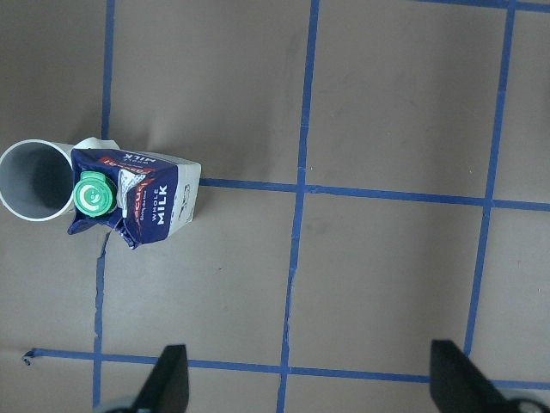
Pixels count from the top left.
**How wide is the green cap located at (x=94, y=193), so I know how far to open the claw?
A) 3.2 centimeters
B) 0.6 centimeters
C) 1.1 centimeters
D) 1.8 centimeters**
A)

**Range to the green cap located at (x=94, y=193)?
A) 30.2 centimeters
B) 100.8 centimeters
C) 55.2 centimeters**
A)

